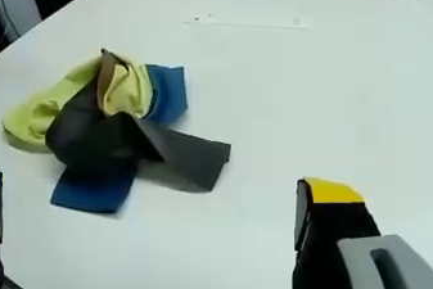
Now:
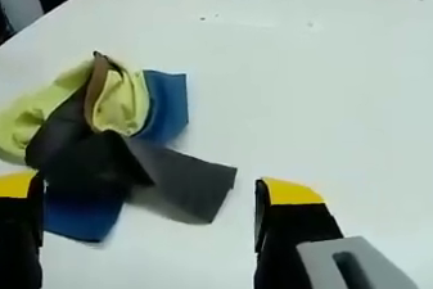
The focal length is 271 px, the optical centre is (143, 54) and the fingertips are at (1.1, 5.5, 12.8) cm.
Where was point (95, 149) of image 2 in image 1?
[109, 131]
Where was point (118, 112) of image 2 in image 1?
[126, 100]
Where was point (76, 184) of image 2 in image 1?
[90, 163]
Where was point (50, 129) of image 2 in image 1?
[65, 117]
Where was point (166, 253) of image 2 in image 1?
[174, 219]
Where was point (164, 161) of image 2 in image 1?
[169, 140]
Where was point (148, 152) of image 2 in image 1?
[156, 131]
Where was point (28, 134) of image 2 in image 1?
[45, 124]
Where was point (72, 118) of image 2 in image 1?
[85, 107]
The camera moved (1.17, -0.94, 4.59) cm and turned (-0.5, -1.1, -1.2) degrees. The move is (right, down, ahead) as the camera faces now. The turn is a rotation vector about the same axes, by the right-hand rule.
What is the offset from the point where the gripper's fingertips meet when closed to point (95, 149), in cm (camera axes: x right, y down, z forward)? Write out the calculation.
In image 1: (109, 131)
Lens distortion: too large to triangulate
Depth ≈ 22.8 cm
Right of the camera ≈ -4.3 cm
Down from the camera ≈ 8.4 cm
Offset = (right, down, depth) - fingertips = (-4.3, 8.4, 22.8) - (1.1, 5.5, 12.8) = (-5.4, 2.9, 10.0) cm
Between the fingers? no
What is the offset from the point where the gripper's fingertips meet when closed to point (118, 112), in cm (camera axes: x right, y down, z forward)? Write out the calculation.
In image 1: (126, 100)
Lens distortion: small
Corrected for the turn = (126, 100) rotated by (0.5, 1.1, 1.2) degrees = (130, 97)
Shift in y = 97 - 112 = -15 px
Pixels from centre = 97 - 54 = 43 px
Depth = (focal length * move down - pixels from centre * move ahead) / shift = (271 * (-0.94) - 43 * 4.59) / (-15) = (-254.74 - 197.37) / (-15) = -452.11 / (-15) = 30.1 cm
Right of the camera = (x - centre x) * depth / focal length = (118 - 143) * 30.1 / 271 = -2.8 cm
Down from the camera = (y - centre y) * depth / focal length = (112 - 54) * 30.1 / 271 = 6.4 cm
Offset = (right, down, depth) - fingertips = (-2.8, 6.4, 30.1) - (1.1, 5.5, 12.8) = (-3.9, 0.9, 17.3) cm
Between the fingers? no
